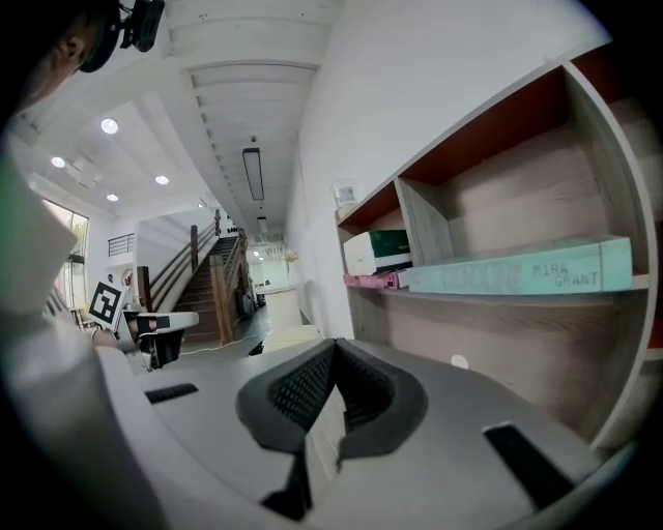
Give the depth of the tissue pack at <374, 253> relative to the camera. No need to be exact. It's roughly 25 cm from the lens.
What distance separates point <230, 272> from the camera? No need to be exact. Around 285 cm.
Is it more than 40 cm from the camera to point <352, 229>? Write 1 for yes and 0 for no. 1
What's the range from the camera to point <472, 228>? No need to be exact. The camera is 25 cm from point <472, 228>.
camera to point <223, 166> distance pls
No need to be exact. The depth is 185 cm.
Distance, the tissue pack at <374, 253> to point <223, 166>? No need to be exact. About 278 cm.
